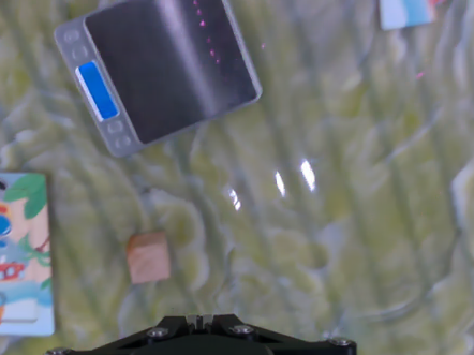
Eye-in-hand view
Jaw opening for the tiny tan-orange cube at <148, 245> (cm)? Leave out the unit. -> 3.4
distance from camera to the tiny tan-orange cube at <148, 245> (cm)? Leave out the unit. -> 39.5
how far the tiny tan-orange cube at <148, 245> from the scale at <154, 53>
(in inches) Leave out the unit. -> 5.9
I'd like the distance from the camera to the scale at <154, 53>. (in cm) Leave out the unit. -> 36.3
